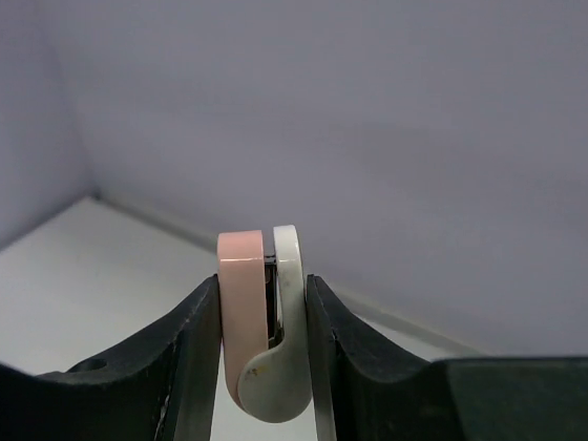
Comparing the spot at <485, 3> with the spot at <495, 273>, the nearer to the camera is the spot at <485, 3>.
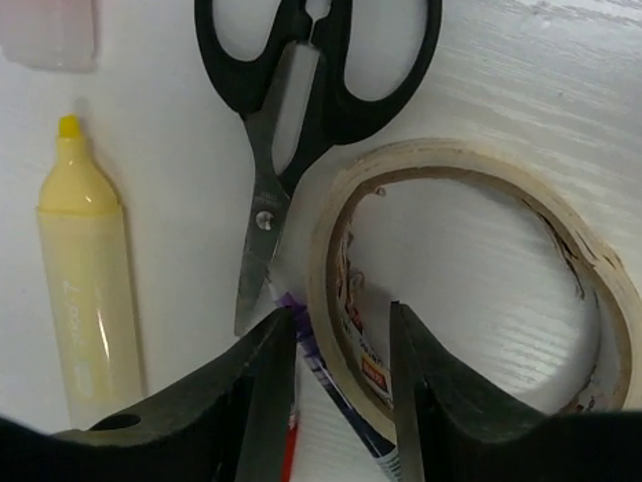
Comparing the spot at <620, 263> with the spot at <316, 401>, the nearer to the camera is the spot at <620, 263>.
